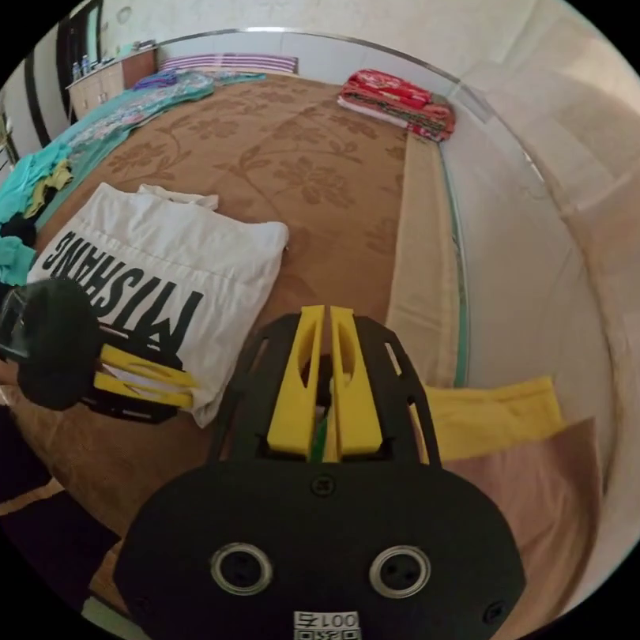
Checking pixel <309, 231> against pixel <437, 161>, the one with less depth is pixel <309, 231>.
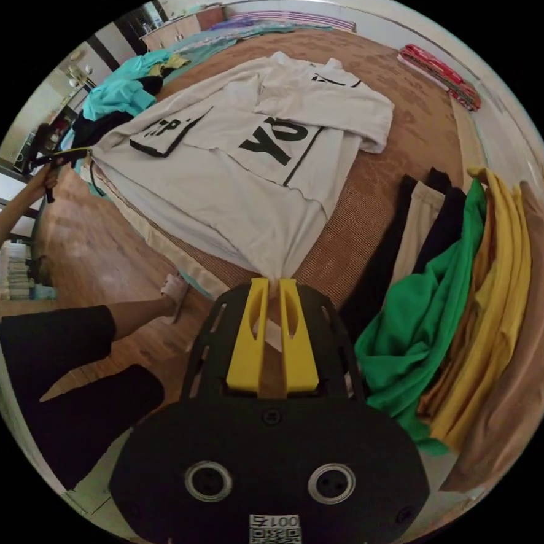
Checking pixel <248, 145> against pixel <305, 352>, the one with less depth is pixel <305, 352>.
